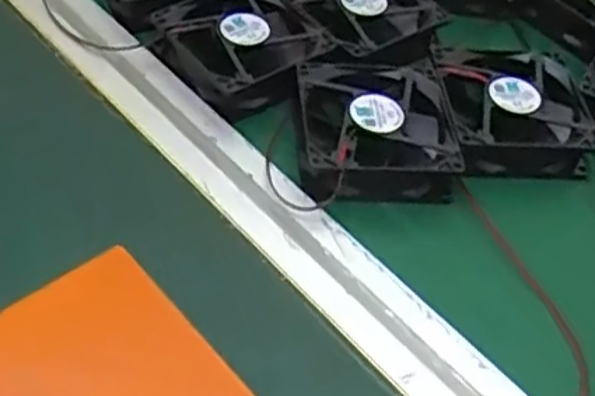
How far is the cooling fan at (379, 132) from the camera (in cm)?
44.3
